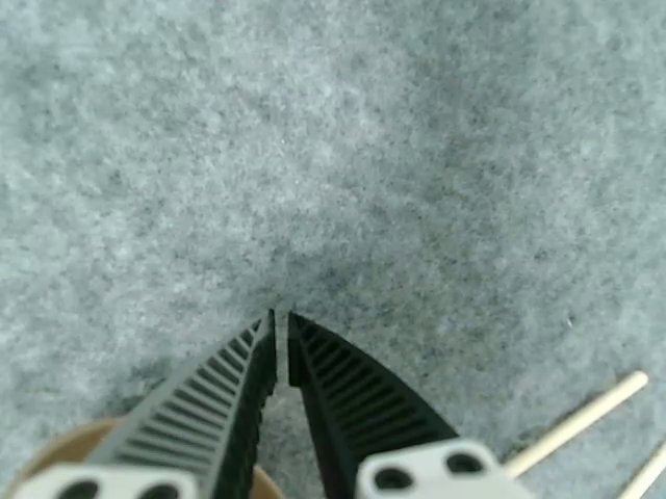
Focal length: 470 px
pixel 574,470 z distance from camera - 17.6 centimeters
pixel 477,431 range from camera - 16.5 centimeters
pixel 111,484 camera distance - 6.5 centimeters
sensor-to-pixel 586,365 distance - 16.4 centimeters
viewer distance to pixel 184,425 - 8.4 centimeters
